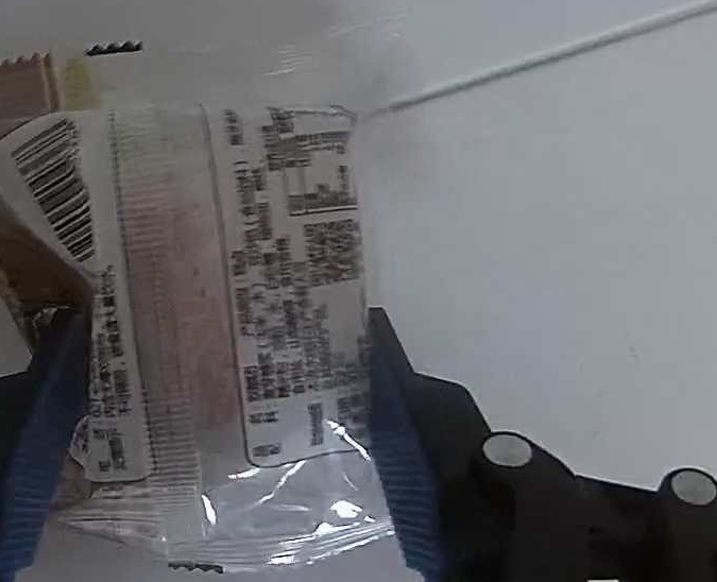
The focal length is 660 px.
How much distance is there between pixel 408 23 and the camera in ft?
0.498

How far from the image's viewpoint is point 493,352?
0.142 metres

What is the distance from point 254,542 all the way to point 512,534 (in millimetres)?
57

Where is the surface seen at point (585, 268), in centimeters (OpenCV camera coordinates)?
(5.3, -0.3, 14.6)

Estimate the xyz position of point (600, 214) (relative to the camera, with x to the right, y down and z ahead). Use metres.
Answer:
(0.058, -0.016, 0.148)

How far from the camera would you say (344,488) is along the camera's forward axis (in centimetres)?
11.5

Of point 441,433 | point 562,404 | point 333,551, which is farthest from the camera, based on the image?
point 562,404

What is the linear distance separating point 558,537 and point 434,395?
1.29 inches

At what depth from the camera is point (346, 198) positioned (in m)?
0.109

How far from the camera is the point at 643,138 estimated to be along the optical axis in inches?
5.95

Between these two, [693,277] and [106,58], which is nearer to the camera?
[106,58]

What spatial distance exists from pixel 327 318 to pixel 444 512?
4.1 centimetres

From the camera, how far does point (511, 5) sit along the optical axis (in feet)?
0.506

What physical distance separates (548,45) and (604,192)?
0.130ft

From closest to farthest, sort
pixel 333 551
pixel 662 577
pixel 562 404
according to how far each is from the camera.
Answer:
pixel 662 577
pixel 333 551
pixel 562 404

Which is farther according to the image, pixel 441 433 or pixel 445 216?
pixel 445 216

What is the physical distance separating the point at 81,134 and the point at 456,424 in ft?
0.244

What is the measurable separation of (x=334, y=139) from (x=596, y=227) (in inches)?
2.87

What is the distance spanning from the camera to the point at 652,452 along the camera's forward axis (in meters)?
0.141

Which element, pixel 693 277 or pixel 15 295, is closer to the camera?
pixel 15 295

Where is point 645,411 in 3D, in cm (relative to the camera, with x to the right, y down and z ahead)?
(6.8, 3.0, 14.2)

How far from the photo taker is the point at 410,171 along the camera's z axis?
147 mm

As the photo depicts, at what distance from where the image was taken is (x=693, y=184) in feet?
0.493
